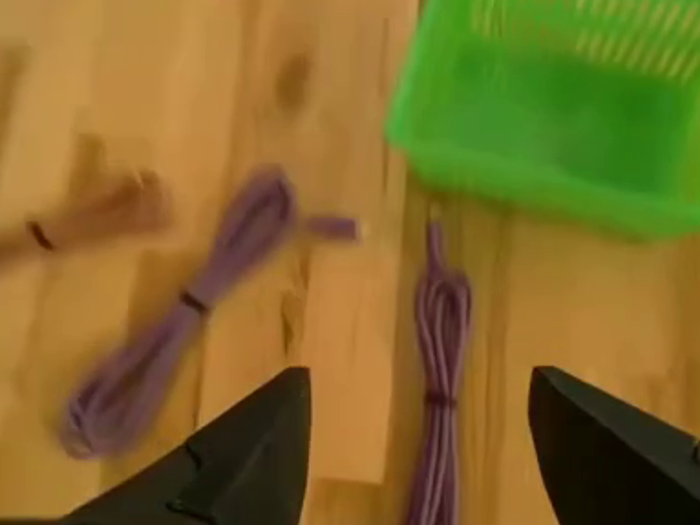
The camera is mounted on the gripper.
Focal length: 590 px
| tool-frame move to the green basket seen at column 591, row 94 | Right: 101 mm, up: 43 mm and forward: 221 mm. |
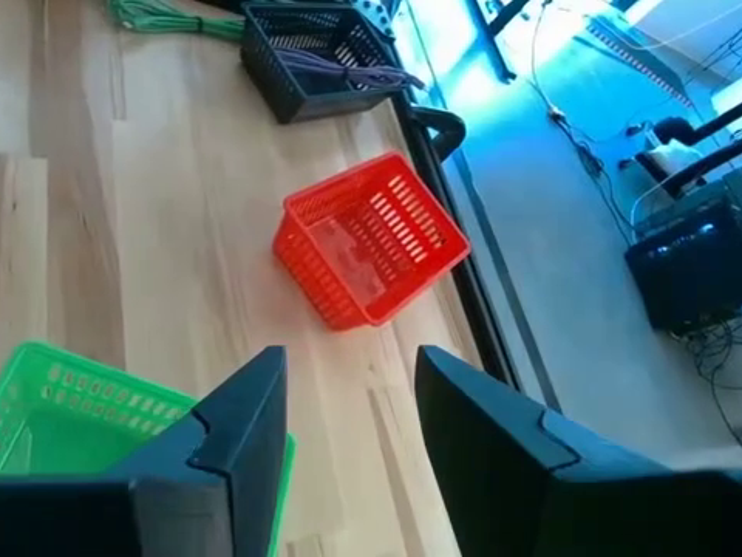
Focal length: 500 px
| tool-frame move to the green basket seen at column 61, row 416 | Left: 148 mm, down: 112 mm and forward: 135 mm. |
